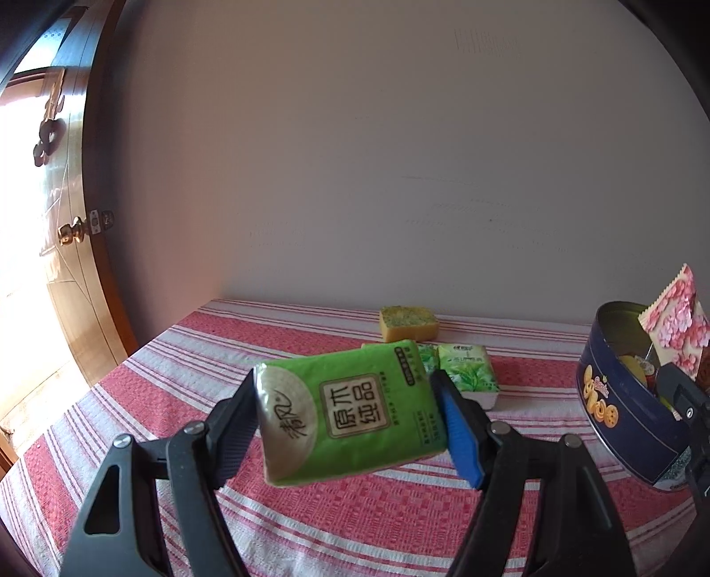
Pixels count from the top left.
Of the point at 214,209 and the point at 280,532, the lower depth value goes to the point at 280,532.
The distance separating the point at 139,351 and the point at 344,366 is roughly 374 mm.
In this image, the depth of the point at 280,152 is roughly 351 mm.
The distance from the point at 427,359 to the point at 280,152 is 344 mm.
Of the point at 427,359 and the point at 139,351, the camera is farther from the point at 139,351.
